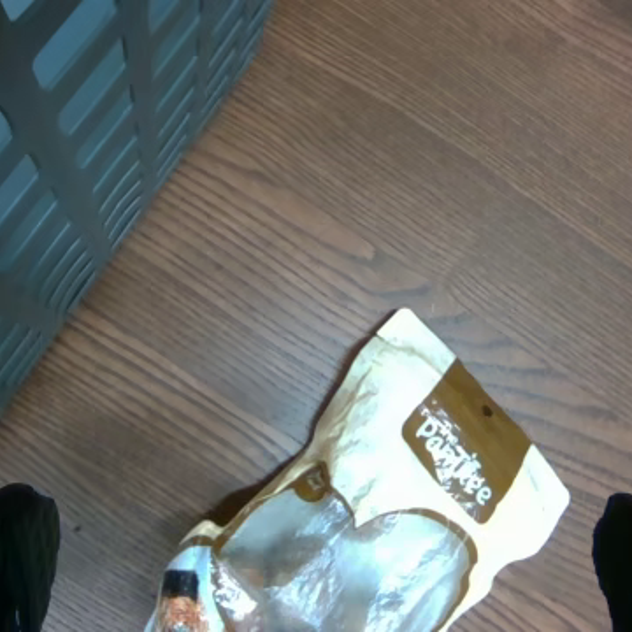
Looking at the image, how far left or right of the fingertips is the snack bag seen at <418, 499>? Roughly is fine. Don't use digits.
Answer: two inches to the right
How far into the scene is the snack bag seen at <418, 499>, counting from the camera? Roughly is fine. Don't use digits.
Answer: twelve inches
